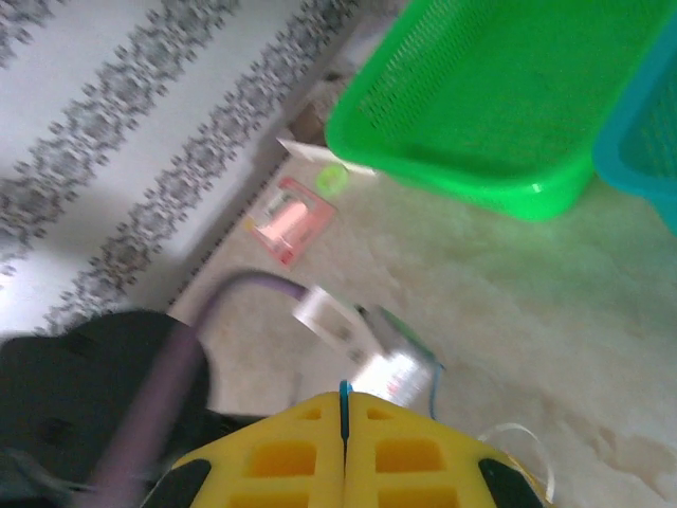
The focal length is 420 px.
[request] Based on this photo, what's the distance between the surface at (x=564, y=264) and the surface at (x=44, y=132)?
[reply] 56.6 cm
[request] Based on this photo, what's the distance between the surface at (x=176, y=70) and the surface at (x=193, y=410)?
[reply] 53.4 cm
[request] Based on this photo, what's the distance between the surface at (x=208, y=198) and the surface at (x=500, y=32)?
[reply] 45.4 cm
